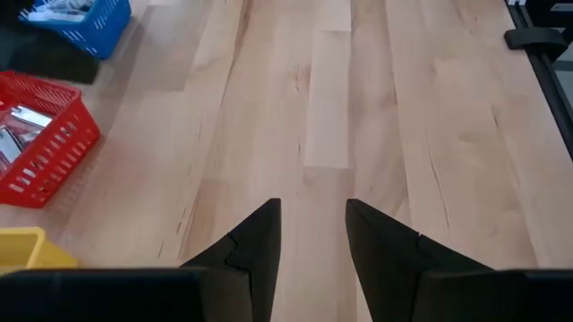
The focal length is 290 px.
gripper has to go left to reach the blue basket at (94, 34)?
yes

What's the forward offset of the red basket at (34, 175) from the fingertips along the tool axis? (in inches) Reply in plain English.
The approach-axis offset between the TCP and the red basket at (34, 175) is 4.9 in.

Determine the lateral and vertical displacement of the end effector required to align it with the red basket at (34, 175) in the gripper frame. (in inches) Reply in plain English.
Aligning the claw with the red basket at (34, 175) in the gripper's own frame takes 8.7 in left and 1.4 in down.

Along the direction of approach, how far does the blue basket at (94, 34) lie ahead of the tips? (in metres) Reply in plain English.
The approach-axis offset between the TCP and the blue basket at (94, 34) is 0.249 m.

